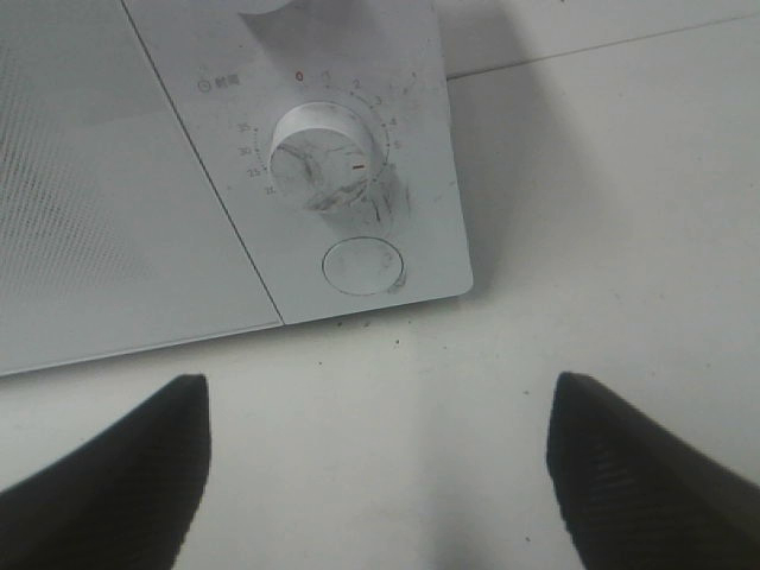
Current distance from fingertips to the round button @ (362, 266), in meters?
about 0.144 m

